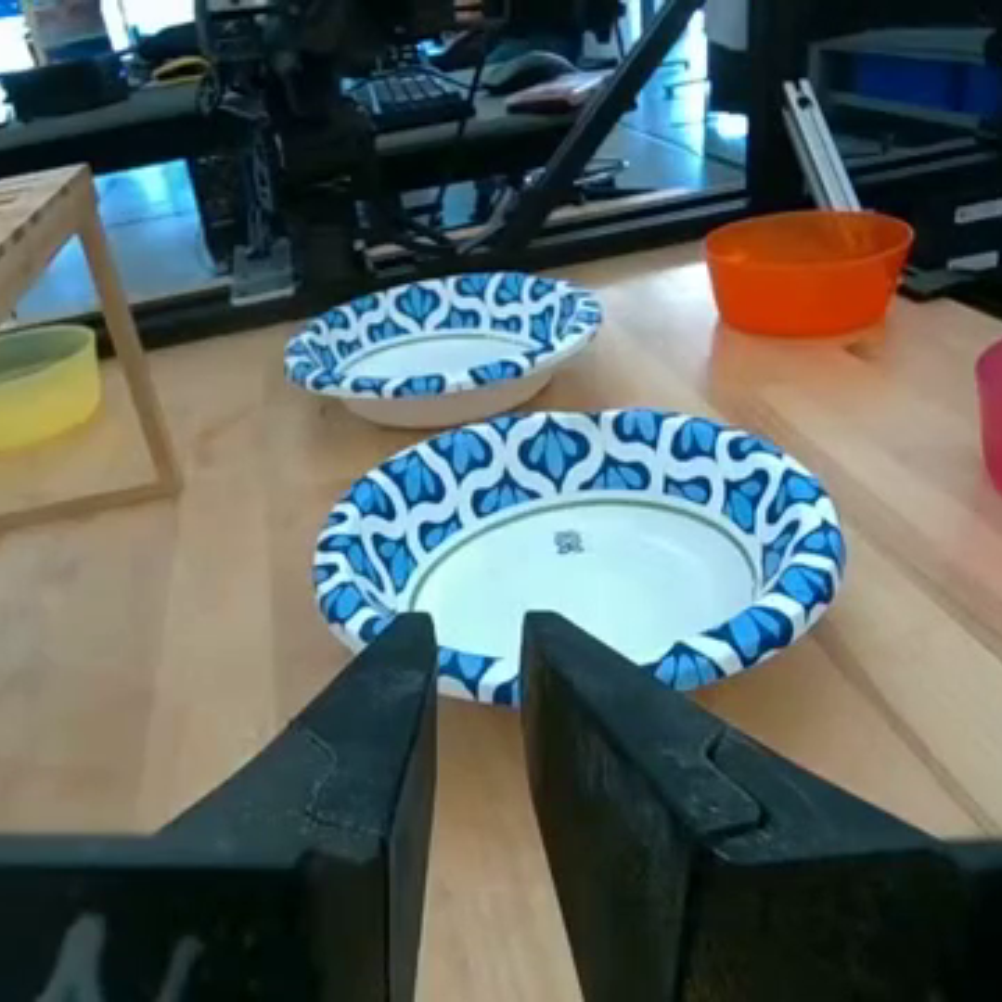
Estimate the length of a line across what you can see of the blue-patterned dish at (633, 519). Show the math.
Actual size ≈ 17.7 cm
Opposite edges: (313, 574), (840, 533)
Size in pixels = sqrt((840 - 313)^2 + (574 - 533)^2) = 529 px
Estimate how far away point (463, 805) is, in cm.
27.8
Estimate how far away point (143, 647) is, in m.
0.378
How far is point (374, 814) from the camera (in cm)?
6.1
